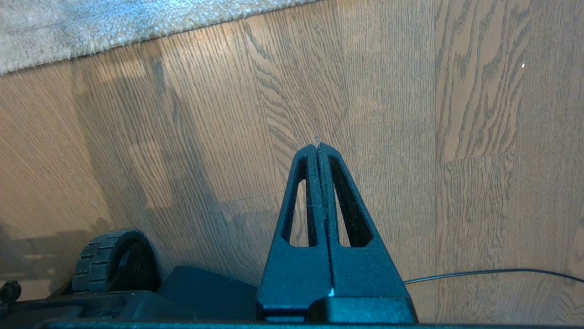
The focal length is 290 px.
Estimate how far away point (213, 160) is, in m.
0.474
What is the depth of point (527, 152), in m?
0.462
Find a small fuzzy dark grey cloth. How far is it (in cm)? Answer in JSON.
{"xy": [53, 30], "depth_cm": 38.3}
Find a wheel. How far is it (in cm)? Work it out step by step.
Position in the image: (116, 263)
Edge pixels: (76, 262), (155, 260)
Size in the image = sqrt((155 - 76)**2 + (262 - 260)**2) = 79 px
Actual size ~ 12.8 cm
Distance from the camera = focal length * actual size / size in the image = 290 * 12.8 / 79 = 47.0 cm
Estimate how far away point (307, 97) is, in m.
0.428
